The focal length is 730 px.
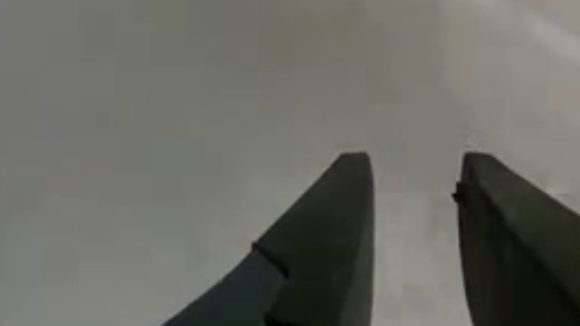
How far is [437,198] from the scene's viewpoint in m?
0.15

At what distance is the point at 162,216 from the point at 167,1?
0.130ft

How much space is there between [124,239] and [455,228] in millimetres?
65

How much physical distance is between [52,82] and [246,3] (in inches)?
1.41

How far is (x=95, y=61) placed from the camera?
0.13 metres

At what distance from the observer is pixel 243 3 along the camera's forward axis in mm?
131

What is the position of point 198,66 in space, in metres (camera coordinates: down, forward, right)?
(-0.018, 0.133, -0.016)

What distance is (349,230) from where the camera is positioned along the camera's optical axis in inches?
3.19

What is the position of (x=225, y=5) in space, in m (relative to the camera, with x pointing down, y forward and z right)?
(-0.028, 0.131, -0.011)

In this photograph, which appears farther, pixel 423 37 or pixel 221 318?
pixel 423 37

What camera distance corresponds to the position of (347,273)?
0.235 ft

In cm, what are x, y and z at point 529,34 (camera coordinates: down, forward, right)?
(-2.6, 14.1, 4.8)

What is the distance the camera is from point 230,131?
0.14 metres

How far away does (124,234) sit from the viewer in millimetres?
140

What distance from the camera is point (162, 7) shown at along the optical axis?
0.13m

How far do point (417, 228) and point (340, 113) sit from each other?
0.03 meters

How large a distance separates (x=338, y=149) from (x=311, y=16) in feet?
0.09

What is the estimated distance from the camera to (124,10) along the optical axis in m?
0.13

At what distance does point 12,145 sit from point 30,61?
0.049ft
